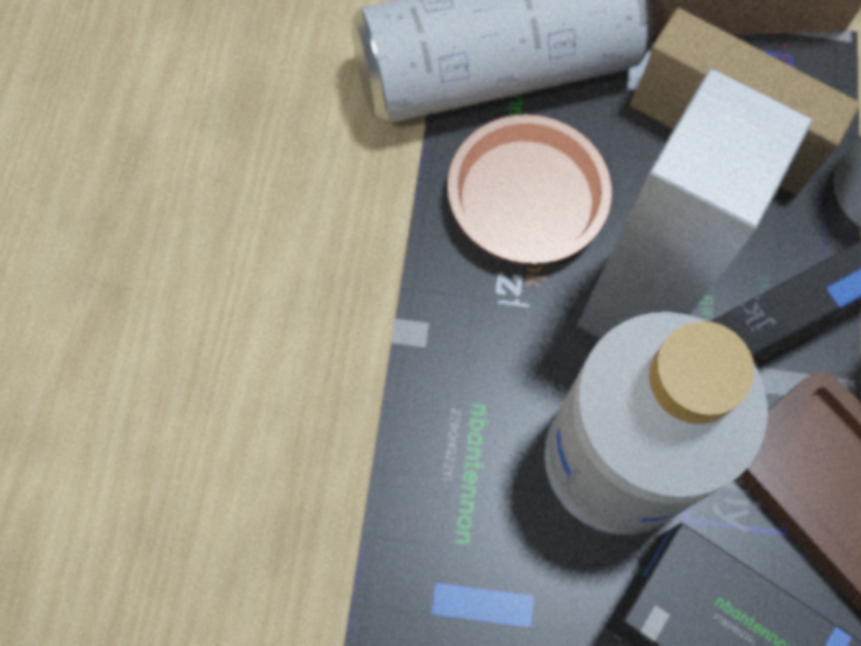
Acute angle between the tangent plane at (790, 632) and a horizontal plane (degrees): 0
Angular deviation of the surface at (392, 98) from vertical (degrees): 21
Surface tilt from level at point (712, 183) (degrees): 0
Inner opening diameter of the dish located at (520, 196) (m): 0.07
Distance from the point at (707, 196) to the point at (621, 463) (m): 0.09
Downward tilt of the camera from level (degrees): 71
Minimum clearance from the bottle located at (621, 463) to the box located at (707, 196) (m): 0.01
